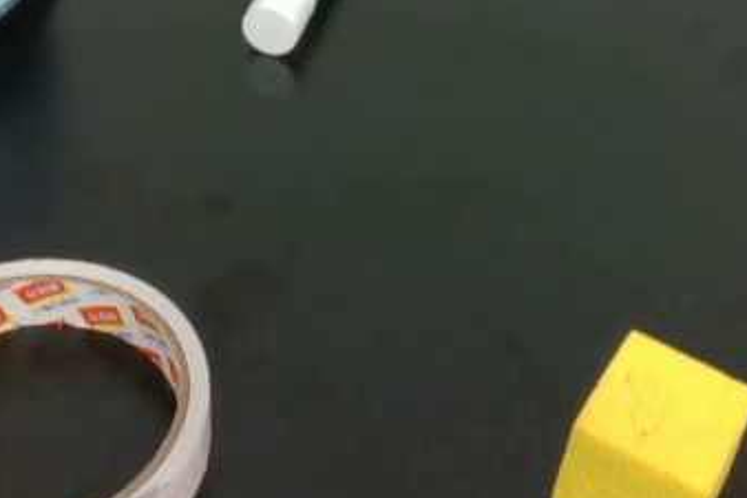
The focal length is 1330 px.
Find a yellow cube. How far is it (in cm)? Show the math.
Pixel: (655, 452)
Edges: (578, 414), (722, 486)
Span in the image = √((722 − 578)² + (486 − 414)²) = 161 px
Actual span ≈ 3.8 cm
Distance = focal length × actual span / span in the image = 1330 × 3.8 / 161 = 31.4 cm
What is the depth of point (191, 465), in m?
0.342
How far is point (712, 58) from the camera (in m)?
0.517
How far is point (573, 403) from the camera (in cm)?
38.8
